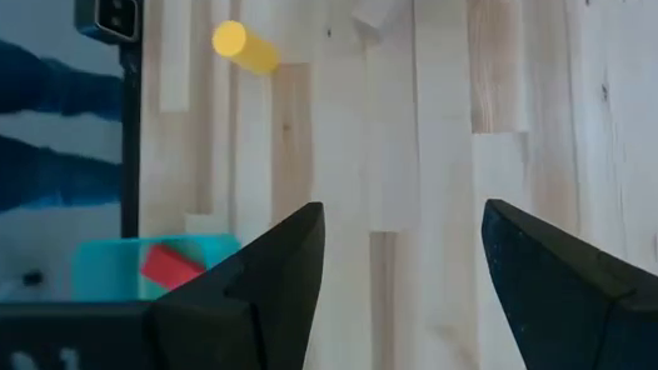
1. If a pointer landed on the plain wood block at [383, 5] when it was meant for the yellow cylinder at [245, 46], which direction would correct it, left or right?
left
2. Nudge the yellow cylinder at [245, 46] a little rightward in the picture: are the plain wood block at [383, 5] and the yellow cylinder at [245, 46] then closer together or further apart?
closer together
